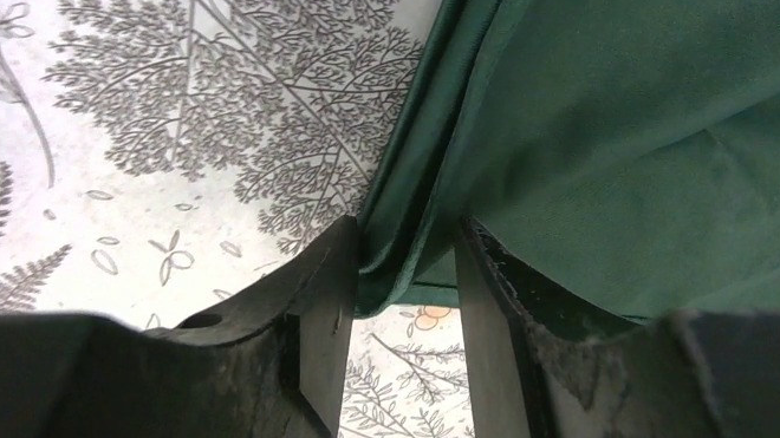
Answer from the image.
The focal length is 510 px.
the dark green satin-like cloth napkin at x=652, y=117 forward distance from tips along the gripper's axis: 2.1 cm
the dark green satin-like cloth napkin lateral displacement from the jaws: Right 7.0 cm
